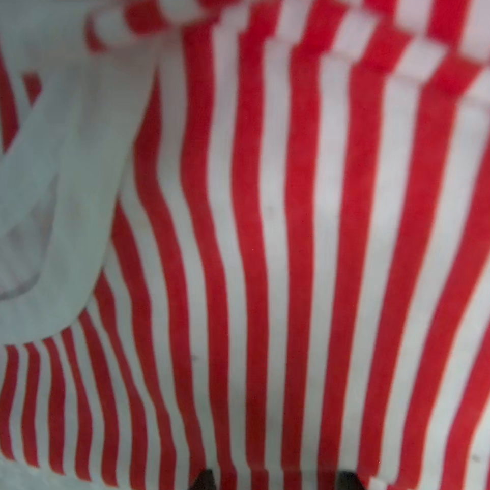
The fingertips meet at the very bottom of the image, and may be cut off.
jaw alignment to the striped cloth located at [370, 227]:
21 mm right / 67 mm up
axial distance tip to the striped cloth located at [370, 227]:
6 mm
